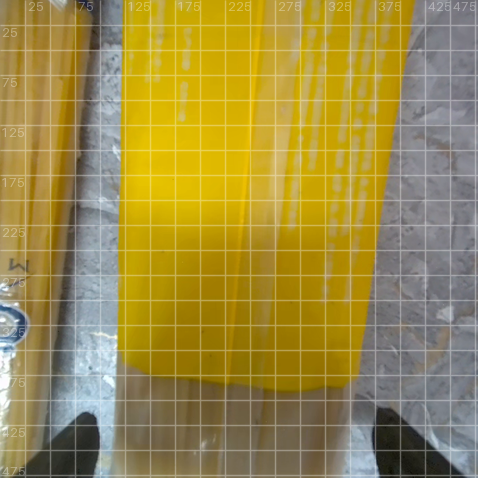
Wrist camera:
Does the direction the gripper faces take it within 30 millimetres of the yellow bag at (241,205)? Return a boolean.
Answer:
false
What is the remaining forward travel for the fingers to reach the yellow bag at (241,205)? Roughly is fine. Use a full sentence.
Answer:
The axial distance from the jaws to the yellow bag at (241,205) is 9 millimetres.
